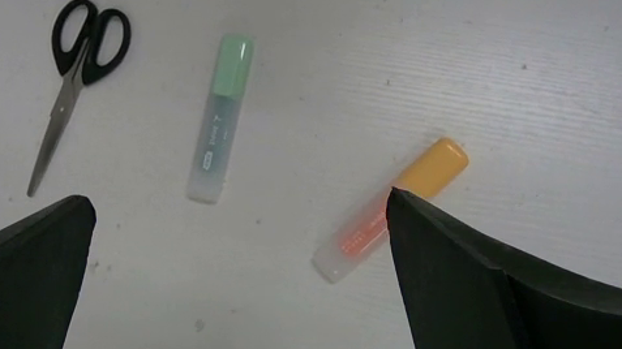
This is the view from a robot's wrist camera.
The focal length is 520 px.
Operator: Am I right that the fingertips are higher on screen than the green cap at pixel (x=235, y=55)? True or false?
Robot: False.
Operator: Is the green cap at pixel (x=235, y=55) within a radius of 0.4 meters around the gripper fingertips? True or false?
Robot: true
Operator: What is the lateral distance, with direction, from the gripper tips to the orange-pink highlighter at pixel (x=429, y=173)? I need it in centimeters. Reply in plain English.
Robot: The horizontal offset in the image from the tool tip to the orange-pink highlighter at pixel (x=429, y=173) is 11.5 centimeters to the right.
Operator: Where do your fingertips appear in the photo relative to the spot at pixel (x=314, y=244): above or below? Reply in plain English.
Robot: The fingertips appear above the spot at pixel (x=314, y=244) in the photo.
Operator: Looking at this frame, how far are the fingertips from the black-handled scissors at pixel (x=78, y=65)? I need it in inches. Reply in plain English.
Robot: The distance from the fingertips to the black-handled scissors at pixel (x=78, y=65) is 11.3 inches.
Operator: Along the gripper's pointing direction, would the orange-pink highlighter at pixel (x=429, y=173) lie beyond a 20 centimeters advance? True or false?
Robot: false
